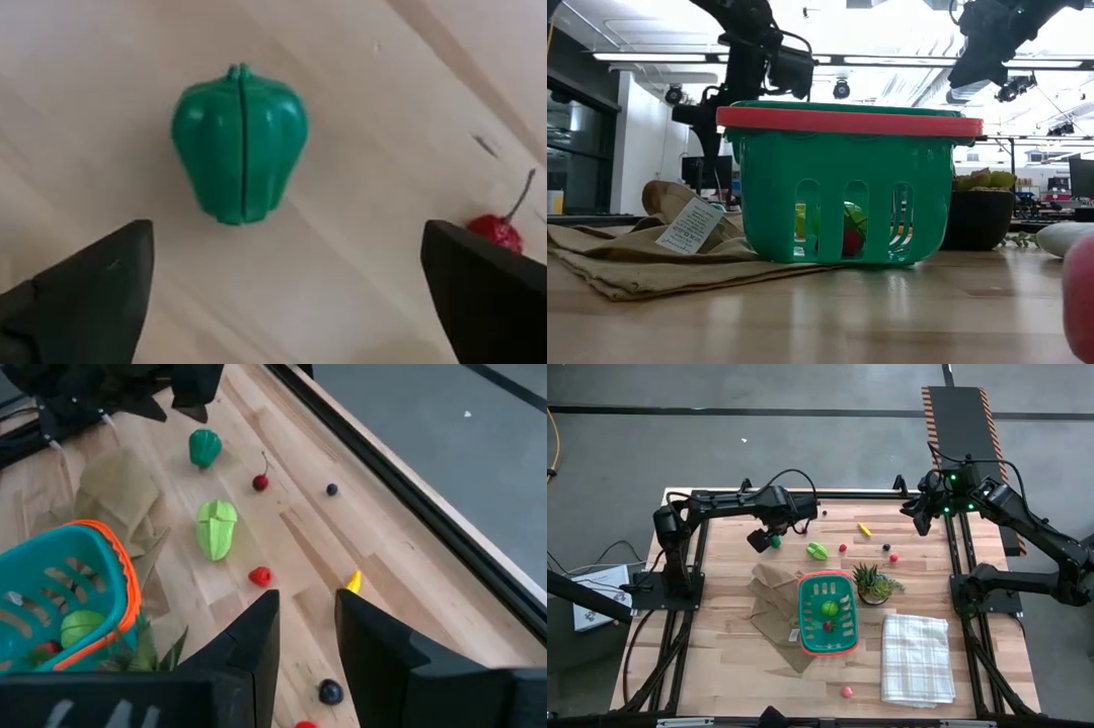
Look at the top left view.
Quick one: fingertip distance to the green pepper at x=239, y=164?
Close to 5.8 cm.

